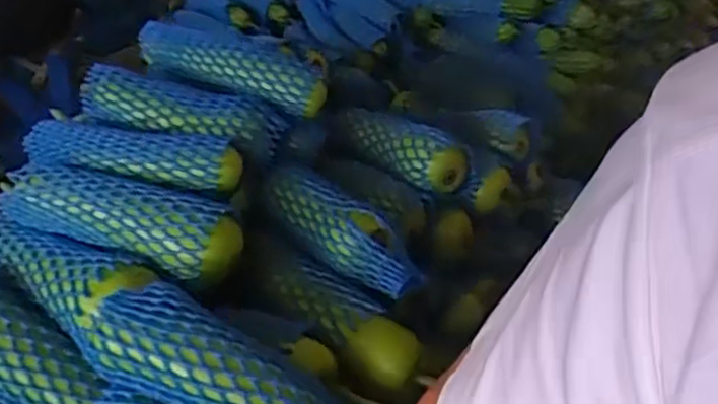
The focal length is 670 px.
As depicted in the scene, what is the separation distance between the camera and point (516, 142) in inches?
32.31

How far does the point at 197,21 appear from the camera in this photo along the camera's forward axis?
1.388m

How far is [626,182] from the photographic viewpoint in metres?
0.198

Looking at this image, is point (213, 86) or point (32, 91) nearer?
point (213, 86)

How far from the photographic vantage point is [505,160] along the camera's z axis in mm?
819

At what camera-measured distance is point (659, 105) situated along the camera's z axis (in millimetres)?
191

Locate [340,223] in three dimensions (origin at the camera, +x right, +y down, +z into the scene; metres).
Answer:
(-0.018, 0.021, 0.633)

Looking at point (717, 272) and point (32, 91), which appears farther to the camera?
point (32, 91)

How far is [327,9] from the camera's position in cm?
130.4

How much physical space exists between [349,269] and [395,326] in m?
0.075

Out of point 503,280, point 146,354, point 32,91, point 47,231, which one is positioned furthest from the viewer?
point 32,91

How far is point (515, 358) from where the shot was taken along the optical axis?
241mm

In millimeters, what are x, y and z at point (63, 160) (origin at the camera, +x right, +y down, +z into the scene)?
(-294, -41, 664)

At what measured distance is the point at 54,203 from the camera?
62.0cm

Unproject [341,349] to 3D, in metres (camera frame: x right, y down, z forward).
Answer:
(-0.015, 0.129, 0.581)

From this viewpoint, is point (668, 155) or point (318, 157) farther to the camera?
point (318, 157)

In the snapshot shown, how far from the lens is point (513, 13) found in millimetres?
1197

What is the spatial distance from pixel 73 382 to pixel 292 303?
195 millimetres

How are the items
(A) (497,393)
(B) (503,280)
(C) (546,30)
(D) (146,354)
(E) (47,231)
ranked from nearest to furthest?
(A) (497,393) → (D) (146,354) → (E) (47,231) → (B) (503,280) → (C) (546,30)

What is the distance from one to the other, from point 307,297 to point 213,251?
96 millimetres

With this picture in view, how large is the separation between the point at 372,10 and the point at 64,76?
100.5 centimetres

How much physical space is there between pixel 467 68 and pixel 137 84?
0.698 metres

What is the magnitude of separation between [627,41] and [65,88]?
1.433 metres
